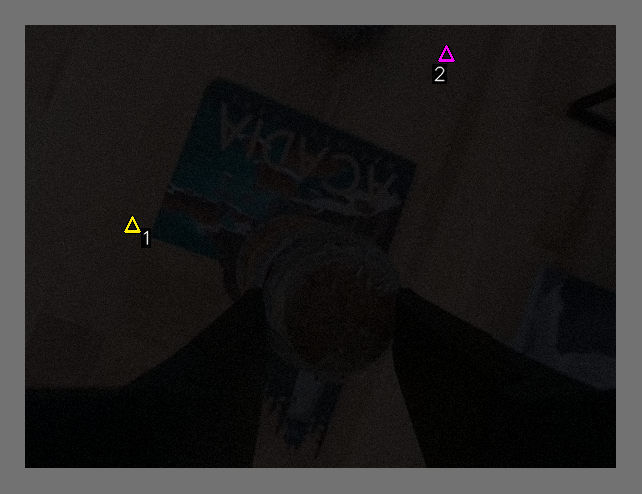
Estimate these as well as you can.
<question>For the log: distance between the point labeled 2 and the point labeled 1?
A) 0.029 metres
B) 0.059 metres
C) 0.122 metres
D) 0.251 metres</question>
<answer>D</answer>
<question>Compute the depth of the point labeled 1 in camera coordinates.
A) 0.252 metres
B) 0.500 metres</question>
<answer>A</answer>
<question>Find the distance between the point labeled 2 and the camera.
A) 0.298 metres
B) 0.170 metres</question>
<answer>A</answer>
